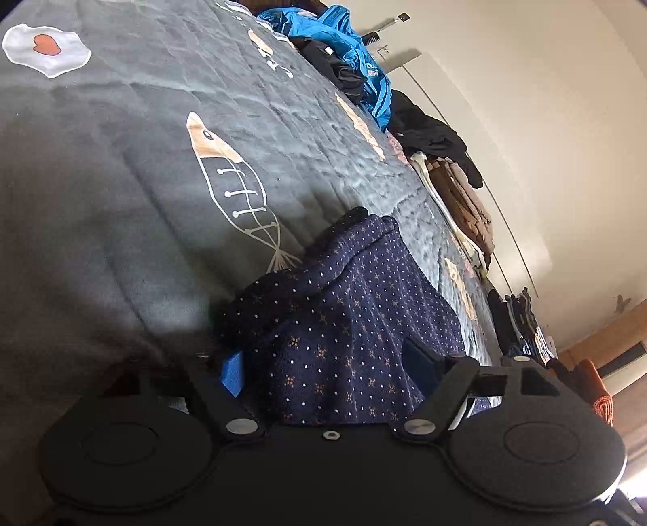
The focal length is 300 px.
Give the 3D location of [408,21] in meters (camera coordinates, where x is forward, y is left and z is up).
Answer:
(1.394, -0.486, 1.559)

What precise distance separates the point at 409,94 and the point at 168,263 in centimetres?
178.1

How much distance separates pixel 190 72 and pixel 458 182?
4.167 ft

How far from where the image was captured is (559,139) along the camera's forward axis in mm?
1330

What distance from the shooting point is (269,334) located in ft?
0.399

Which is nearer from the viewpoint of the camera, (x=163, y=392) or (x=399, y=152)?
(x=163, y=392)

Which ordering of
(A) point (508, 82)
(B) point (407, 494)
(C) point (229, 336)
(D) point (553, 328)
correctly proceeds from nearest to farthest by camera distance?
(B) point (407, 494), (C) point (229, 336), (A) point (508, 82), (D) point (553, 328)

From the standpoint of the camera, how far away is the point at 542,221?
59.39 inches

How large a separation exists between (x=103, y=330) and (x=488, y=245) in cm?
159.4

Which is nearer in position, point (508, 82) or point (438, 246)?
point (438, 246)

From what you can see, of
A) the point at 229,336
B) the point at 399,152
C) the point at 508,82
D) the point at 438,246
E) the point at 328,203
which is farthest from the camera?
the point at 508,82

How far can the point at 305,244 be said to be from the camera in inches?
8.28

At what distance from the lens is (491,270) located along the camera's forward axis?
166.0 cm

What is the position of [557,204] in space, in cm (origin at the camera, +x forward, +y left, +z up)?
(144.8, -138.4, 39.1)

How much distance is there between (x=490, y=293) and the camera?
4.667ft

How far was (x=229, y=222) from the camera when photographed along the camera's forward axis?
6.10 inches

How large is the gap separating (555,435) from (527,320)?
1.311m

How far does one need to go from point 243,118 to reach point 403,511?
0.860ft

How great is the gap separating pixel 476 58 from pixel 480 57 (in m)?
0.030

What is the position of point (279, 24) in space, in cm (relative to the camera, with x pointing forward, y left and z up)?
(66.5, 15.1, 71.3)

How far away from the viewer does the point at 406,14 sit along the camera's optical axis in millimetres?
1379

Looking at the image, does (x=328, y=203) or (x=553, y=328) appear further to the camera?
(x=553, y=328)

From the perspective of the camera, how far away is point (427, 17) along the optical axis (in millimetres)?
1345
